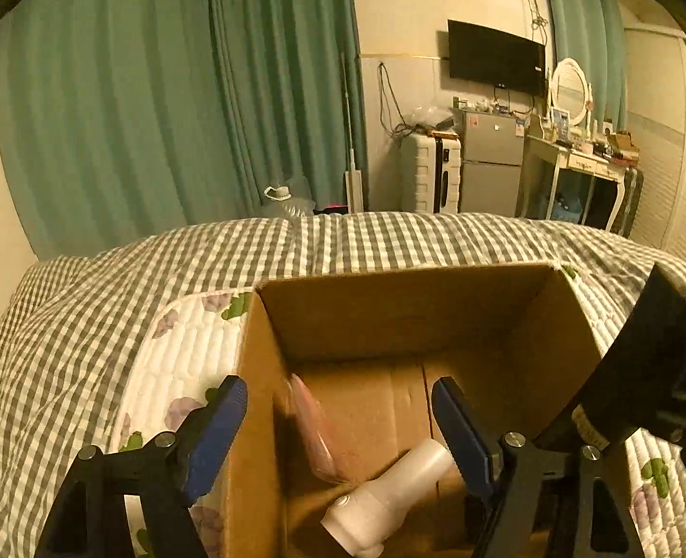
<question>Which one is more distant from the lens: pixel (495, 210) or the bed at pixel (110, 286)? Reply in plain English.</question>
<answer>It's pixel (495, 210).</answer>
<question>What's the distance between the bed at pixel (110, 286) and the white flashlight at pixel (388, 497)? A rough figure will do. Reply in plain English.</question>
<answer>414 mm</answer>
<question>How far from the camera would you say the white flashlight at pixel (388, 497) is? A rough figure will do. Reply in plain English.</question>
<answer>About 148 mm.</answer>
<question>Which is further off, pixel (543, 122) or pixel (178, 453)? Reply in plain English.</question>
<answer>The farther one is pixel (543, 122).</answer>
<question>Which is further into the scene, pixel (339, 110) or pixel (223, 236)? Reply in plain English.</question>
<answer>I'd go with pixel (339, 110).</answer>
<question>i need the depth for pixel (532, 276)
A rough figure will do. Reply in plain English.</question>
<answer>It's about 188 mm away.</answer>
